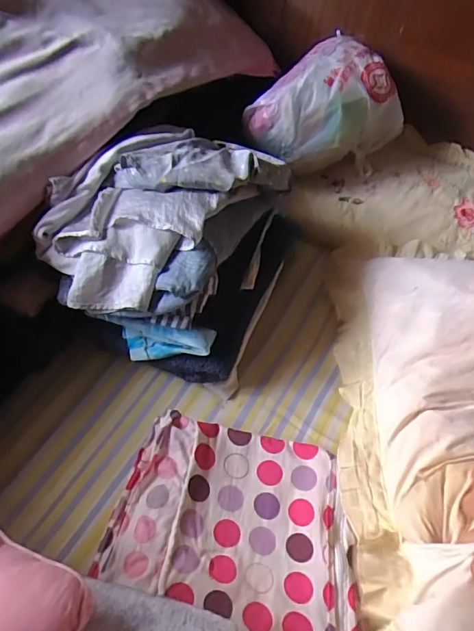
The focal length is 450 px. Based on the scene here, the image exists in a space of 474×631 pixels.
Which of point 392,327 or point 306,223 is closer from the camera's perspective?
point 392,327

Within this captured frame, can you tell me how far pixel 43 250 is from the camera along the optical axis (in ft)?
1.976

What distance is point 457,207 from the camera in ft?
2.772

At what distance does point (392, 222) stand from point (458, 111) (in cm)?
35.7

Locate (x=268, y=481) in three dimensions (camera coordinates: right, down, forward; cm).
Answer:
(3.9, 20.7, 56.8)

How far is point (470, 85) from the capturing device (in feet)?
3.035

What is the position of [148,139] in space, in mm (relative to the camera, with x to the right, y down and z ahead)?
(-126, -249, 645)

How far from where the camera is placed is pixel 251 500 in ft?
1.841

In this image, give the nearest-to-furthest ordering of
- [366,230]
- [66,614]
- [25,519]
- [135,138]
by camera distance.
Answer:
[66,614]
[25,519]
[135,138]
[366,230]

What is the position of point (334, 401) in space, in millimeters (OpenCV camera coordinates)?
(139, 122, 647)

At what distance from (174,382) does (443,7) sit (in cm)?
86.0

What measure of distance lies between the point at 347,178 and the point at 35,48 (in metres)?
0.568

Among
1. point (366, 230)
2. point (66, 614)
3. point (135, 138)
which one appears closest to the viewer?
point (66, 614)

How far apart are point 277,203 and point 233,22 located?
47.0 cm

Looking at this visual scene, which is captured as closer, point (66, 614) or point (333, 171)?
point (66, 614)

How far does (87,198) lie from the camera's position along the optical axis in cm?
60.6

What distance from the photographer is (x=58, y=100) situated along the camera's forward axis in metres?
0.620

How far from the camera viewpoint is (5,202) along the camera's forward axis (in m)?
0.569

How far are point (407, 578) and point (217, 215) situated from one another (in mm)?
453

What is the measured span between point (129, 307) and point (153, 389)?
168 millimetres

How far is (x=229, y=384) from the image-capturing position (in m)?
0.653

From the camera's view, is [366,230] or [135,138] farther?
[366,230]

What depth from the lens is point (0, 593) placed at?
0.372m
